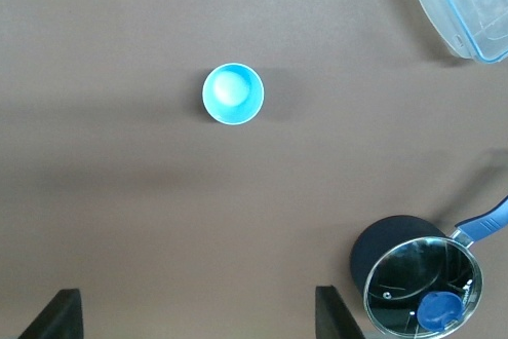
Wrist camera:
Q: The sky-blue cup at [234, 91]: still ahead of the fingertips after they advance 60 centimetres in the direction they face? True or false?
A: false
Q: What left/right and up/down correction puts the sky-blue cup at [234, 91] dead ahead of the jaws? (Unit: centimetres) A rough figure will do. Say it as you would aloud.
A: three centimetres to the right / nine centimetres up
